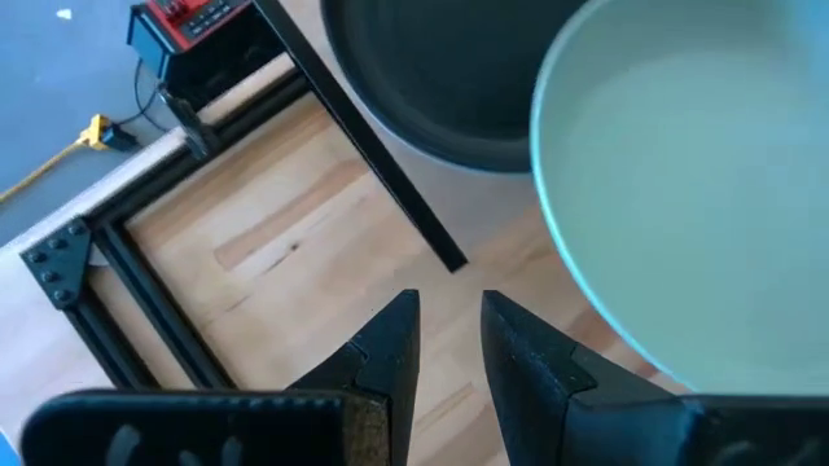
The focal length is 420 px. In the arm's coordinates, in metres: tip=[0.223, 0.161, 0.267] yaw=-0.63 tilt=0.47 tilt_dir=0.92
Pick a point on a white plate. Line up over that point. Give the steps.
White plate: at (680, 130)
Going straight down, the gripper lands at: (427, 293)
Error right in the image ≈ 0.110 m
Error up in the image ≈ 0.075 m
Image right, in the arm's axes = (cos(yaw), sin(yaw)) = (cos(-0.63), sin(-0.63)) = (0.808, -0.589)
Image up, in the arm's axes = (-sin(yaw), cos(yaw)) = (0.589, 0.808)
Move = error right × image right + error up × image up = 0.110 × (0.808, -0.589) + 0.075 × (0.589, 0.808) = (0.133, -0.004) m
Target = tip + move = (0.223, 0.161) + (0.133, -0.004) = (0.356, 0.157) m
Distance to move = √(0.133² + (-0.004)²) = 0.133 m
Lined up before the move (within 0.02 m)? 0.133 ≥ 0.02, so no
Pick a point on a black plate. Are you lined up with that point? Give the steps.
Black plate: at (438, 57)
Going straight down, the gripper lands at: (427, 293)
Error right in the image ≈ 0.003 m
Error up in the image ≈ 0.131 m
Image right, in the arm's axes = (cos(yaw), sin(yaw)) = (cos(-0.63), sin(-0.63)) = (0.808, -0.589)
Image up, in the arm's axes = (-sin(yaw), cos(yaw)) = (0.589, 0.808)
Move = error right × image right + error up × image up = 0.003 × (0.808, -0.589) + 0.131 × (0.589, 0.808) = (0.080, 0.104) m
Target = tip + move = (0.223, 0.161) + (0.080, 0.104) = (0.303, 0.265) m
Distance to move = √(0.080² + 0.104²) = 0.131 m
Lined up (within 0.02 m)? 0.131 ≥ 0.02, so no
